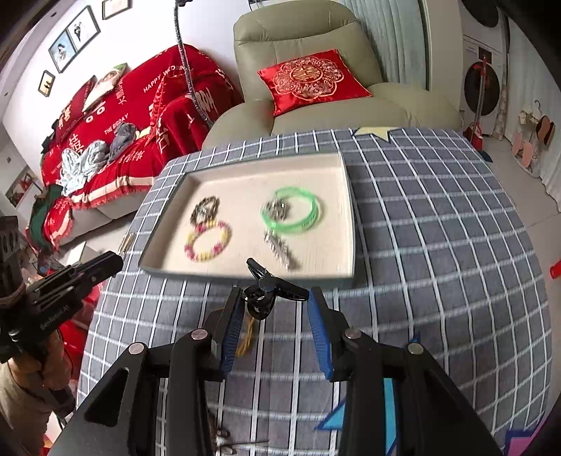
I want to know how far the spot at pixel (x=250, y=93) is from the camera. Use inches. Approximately 38.1 inches.
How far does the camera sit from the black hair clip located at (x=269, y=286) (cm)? 12.0 centimeters, roughly.
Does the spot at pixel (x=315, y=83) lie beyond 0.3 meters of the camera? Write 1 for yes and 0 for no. 1
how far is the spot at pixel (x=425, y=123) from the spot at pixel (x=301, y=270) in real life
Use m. Best guess: 0.678 meters.
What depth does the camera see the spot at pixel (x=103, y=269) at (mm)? 155 millimeters from the camera.
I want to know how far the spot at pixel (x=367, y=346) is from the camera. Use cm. About 6.4 centimeters.
